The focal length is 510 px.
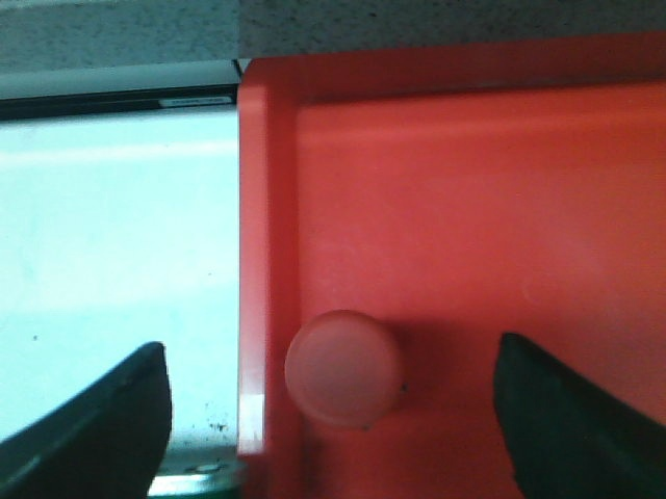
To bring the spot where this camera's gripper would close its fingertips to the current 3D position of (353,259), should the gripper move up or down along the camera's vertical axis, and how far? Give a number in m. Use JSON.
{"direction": "up", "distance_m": 0.021}

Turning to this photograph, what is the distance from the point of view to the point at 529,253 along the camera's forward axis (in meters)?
0.243

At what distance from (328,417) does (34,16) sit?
0.177m

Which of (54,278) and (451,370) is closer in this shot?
(451,370)

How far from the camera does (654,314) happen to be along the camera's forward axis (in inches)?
9.16

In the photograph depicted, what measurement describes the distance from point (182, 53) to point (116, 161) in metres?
0.084

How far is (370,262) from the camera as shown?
0.247 meters

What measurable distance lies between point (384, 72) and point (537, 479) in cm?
19.5

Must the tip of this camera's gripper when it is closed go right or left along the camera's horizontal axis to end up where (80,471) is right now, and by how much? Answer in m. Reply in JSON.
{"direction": "left", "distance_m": 0.040}

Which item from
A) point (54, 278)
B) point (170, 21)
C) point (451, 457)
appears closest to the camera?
point (170, 21)

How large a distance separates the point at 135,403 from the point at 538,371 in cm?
7.4

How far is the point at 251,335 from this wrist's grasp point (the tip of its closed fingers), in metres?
0.101

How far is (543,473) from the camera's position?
0.307 feet

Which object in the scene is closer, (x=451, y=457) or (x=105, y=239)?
(x=451, y=457)

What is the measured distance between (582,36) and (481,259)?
4.20 inches

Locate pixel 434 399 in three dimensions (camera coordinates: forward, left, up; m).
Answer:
(0.229, -0.047, -0.072)

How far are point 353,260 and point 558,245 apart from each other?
0.317 ft

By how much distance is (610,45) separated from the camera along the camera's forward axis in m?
0.231

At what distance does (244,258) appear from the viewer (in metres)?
0.221

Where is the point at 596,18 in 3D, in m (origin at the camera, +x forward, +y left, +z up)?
(0.199, -0.103, 0.085)

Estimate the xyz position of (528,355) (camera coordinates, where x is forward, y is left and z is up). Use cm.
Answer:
(10.1, -3.9, -2.3)

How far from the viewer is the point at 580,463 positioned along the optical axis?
0.081m

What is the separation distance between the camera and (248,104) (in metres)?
0.240

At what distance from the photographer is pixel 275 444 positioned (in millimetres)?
203

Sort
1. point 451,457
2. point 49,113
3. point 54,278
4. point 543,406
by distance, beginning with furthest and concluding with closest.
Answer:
point 49,113
point 54,278
point 451,457
point 543,406

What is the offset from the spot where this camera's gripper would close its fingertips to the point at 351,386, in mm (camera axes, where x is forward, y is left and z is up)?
(45, -4, -15)

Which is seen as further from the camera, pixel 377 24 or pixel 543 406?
pixel 377 24
